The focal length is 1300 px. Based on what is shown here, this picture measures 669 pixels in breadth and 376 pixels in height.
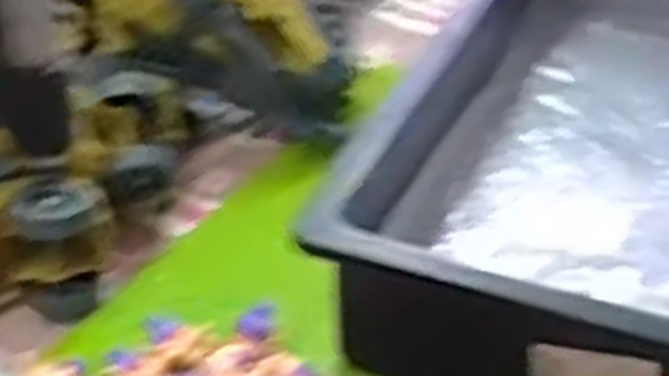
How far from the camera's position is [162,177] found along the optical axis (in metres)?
0.73

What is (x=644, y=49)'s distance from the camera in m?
0.87

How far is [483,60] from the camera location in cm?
84.5

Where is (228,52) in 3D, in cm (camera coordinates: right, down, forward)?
(-6.1, -8.0, 79.9)

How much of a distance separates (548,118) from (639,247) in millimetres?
134

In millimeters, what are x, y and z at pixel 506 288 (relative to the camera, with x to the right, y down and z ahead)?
(77, 45, 579)

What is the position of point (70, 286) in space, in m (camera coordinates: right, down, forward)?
(-0.137, 0.053, 0.708)

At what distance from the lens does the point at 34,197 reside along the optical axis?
678mm

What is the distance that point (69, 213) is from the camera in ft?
2.25

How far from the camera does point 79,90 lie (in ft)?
2.39

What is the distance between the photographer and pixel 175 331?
2.179 ft

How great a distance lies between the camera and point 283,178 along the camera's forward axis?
831mm

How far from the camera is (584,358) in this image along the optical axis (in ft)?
1.95
